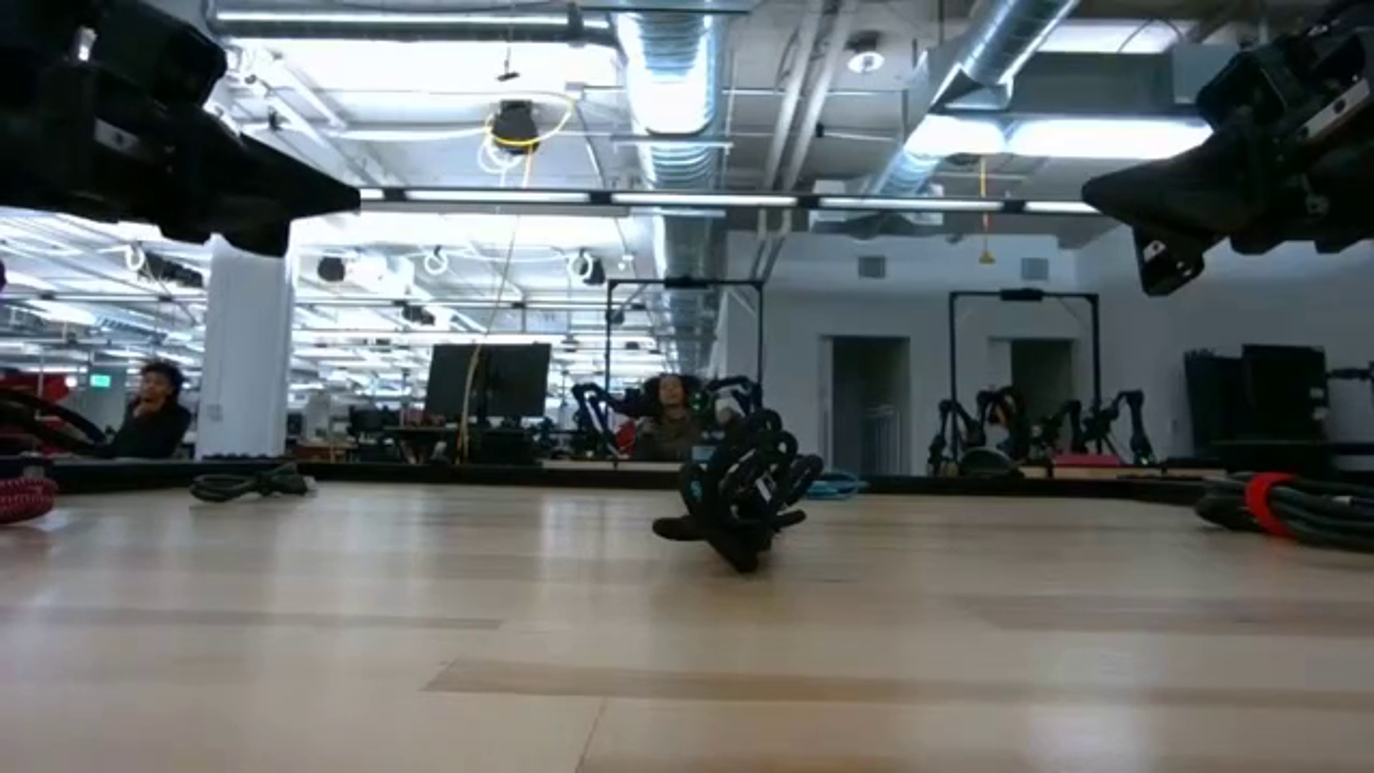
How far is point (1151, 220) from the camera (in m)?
0.387
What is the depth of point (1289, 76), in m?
0.370
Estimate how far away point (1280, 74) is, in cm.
37.0
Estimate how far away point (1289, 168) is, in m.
0.343
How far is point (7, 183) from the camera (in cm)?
34.9
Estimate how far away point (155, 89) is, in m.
0.362
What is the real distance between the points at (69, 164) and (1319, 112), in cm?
55.9
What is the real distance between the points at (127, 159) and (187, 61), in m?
0.085
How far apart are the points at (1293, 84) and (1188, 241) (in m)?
0.091
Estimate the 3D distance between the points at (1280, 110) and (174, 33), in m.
0.578
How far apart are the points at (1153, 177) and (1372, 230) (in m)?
0.116
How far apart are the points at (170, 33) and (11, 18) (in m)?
0.081
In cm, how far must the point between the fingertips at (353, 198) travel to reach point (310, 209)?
2.3
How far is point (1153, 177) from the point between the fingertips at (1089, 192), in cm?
3.0
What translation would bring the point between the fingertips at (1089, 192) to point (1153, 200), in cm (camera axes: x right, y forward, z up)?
2.4, -1.8, -0.9
